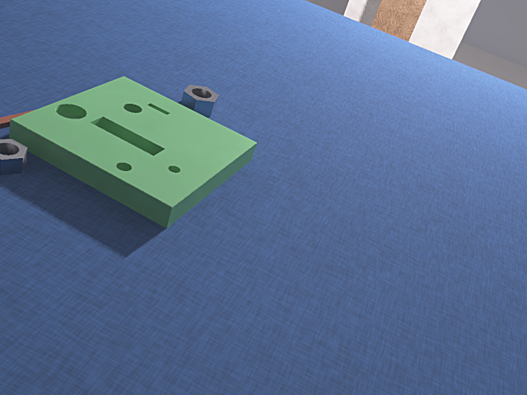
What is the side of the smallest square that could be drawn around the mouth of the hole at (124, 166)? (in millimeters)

12 mm

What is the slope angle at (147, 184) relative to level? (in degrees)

0°

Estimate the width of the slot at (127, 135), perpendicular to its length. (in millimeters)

17 mm

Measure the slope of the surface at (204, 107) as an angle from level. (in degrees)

90°

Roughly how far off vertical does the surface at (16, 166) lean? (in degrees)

0°

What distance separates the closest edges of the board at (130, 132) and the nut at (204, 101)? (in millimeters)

27 mm

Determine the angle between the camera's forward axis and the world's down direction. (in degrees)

58°

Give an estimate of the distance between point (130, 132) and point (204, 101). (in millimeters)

112 mm

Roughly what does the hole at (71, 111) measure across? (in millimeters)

25 mm

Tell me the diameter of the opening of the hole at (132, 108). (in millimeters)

16 mm

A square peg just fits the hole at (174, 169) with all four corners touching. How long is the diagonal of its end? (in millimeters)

10 mm

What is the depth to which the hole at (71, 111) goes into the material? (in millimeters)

8 mm

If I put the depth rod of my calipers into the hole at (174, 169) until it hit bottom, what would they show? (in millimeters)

4 mm

